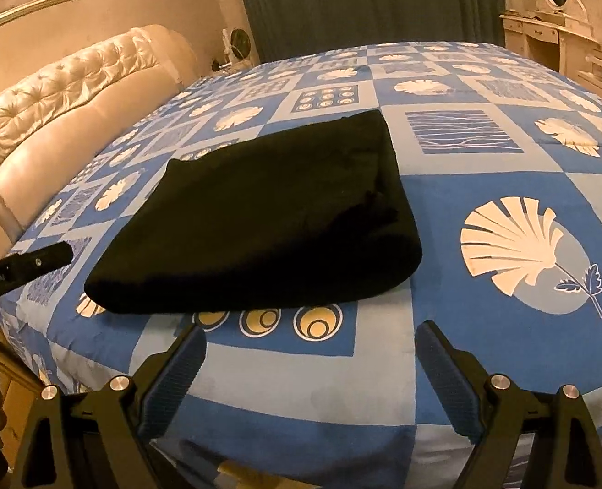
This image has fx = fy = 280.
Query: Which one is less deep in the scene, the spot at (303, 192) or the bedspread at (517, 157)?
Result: Between the spot at (303, 192) and the bedspread at (517, 157), the one that comes first in depth is the spot at (303, 192).
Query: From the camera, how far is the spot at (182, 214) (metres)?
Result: From where the picture was taken, the spot at (182, 214) is about 0.247 m away.
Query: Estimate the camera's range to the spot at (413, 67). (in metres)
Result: Relative to the camera, the spot at (413, 67) sits at a depth of 0.669 m.
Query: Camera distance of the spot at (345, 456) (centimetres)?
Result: In camera coordinates, the spot at (345, 456) has a depth of 12.2 cm.
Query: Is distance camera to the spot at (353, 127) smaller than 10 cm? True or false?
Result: false
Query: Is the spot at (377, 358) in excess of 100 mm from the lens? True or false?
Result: true
